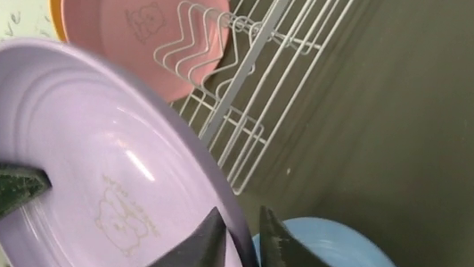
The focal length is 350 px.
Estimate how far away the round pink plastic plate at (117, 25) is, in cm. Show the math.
Physical size ≈ 17.9 cm
Opposite edges: (63, 25), (217, 25)
Size in pixels = 217 − 63 = 154 px
Distance from the camera = focal length × physical size ÷ size in pixels = 350 × 17.9 ÷ 154 = 40.7 cm
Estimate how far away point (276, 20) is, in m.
0.428
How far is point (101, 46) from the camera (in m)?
0.389
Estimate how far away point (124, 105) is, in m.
0.150
